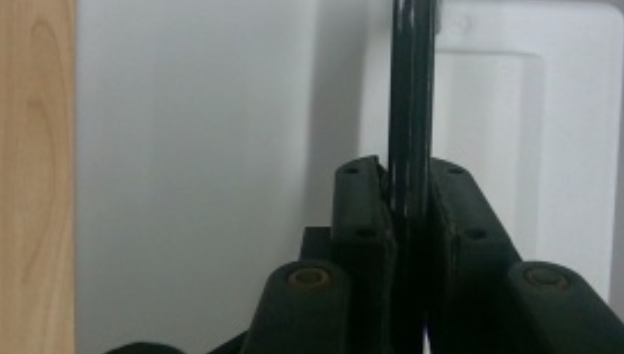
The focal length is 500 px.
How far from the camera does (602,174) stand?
11.9 cm

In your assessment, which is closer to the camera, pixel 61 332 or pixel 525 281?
pixel 525 281

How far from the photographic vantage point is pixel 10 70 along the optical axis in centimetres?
27.7

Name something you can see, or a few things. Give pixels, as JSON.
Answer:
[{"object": "white lid", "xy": [209, 105]}]

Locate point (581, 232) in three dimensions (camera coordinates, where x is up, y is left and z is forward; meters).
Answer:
(-0.014, -0.068, 0.120)

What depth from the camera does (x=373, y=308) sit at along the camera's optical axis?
78 millimetres

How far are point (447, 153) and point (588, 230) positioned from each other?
41mm

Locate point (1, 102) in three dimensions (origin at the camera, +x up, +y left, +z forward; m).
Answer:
(0.039, 0.165, 0.278)

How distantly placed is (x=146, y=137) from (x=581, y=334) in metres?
0.10

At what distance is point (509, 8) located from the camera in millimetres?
118

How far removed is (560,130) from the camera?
4.69 inches

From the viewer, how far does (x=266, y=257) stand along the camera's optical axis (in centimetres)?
11.2

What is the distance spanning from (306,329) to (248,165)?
65mm

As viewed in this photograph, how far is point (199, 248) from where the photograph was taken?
123mm

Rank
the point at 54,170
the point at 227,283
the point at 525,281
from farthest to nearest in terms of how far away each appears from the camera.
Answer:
the point at 54,170 → the point at 227,283 → the point at 525,281

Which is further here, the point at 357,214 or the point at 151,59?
the point at 151,59

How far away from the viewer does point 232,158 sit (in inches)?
4.81

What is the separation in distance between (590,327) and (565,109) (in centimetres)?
7.5
